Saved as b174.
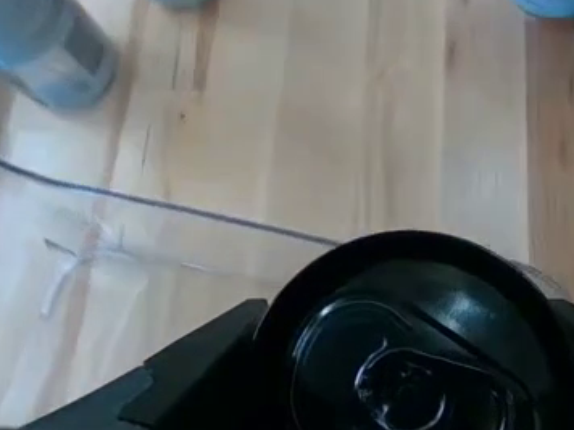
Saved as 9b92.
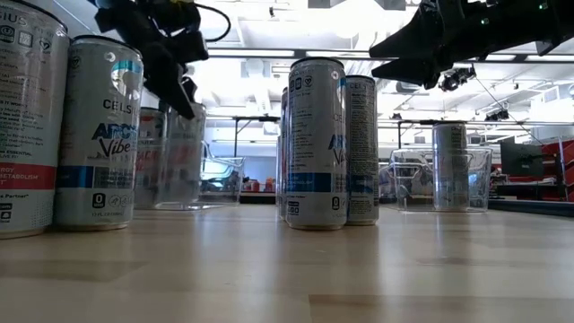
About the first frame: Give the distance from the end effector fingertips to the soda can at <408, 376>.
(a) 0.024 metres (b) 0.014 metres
(a)
